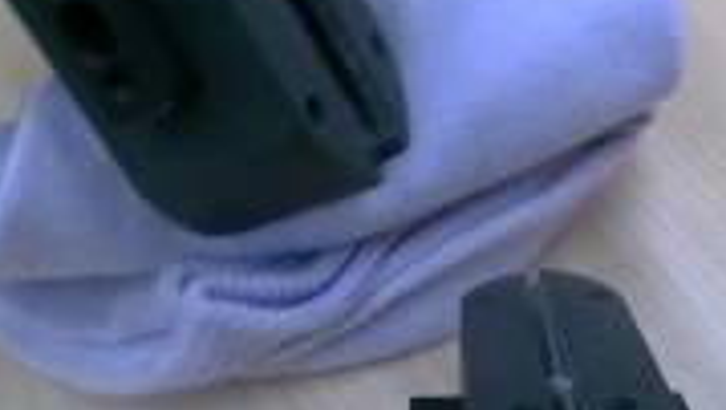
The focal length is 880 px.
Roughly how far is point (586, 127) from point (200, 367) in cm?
5.6

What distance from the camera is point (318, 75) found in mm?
90

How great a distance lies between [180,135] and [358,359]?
0.044 m

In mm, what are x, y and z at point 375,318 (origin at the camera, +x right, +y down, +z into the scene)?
(2, 15, 116)

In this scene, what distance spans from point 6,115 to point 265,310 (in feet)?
0.264

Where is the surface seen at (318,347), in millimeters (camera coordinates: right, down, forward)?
(-6, 19, 116)

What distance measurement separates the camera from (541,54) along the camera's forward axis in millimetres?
102

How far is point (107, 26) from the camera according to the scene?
0.087 meters

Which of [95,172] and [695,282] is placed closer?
[95,172]

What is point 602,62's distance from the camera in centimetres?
10.2

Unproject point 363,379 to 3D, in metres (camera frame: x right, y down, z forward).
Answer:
(0.000, 0.024, 0.121)

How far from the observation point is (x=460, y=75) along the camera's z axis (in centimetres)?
10.3

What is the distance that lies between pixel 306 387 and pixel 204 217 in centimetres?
3.7

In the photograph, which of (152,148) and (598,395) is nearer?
(598,395)

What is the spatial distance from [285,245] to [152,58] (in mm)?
28

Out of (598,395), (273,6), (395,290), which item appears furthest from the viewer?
(395,290)

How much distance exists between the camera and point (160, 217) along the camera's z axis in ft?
0.337

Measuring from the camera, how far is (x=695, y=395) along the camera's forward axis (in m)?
0.112

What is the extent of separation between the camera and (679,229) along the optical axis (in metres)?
0.128

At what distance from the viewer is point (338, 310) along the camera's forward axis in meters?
0.109

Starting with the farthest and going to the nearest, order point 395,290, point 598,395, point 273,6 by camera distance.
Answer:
1. point 395,290
2. point 273,6
3. point 598,395

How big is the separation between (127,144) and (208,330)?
26 millimetres

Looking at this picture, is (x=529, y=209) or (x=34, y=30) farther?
(x=529, y=209)
